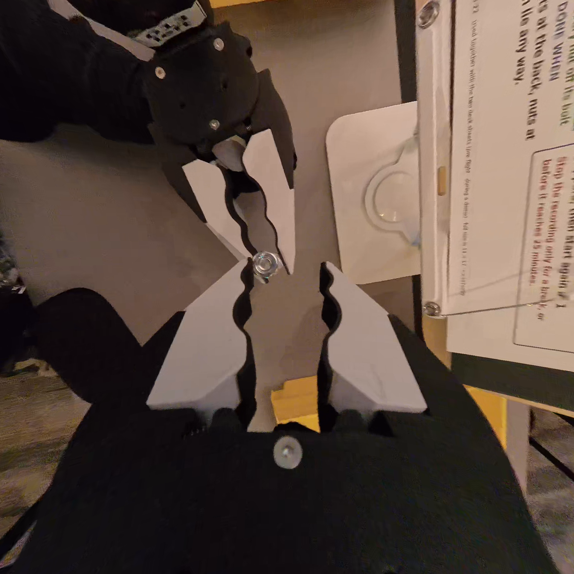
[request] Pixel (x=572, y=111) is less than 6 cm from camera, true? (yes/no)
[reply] no
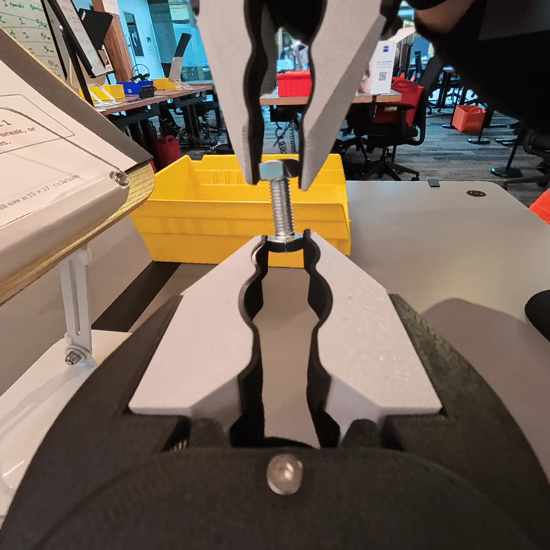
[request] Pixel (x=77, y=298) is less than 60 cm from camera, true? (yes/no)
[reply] yes
